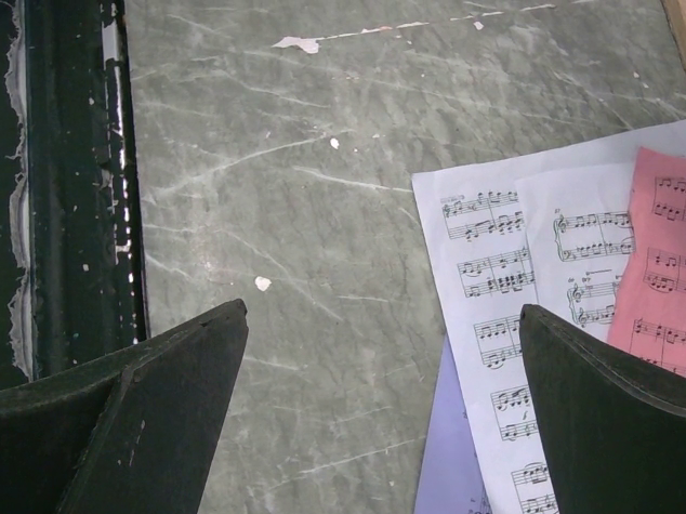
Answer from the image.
How much more must the gripper move forward for its fingers to be level with the white page located at (471, 219)?
A) 13.9 inches
B) 8.7 inches
C) 5.5 inches
Answer: C
Does the white page located at (471, 219) appear on the left or right relative to the tool tip?
A) right
B) left
Answer: A
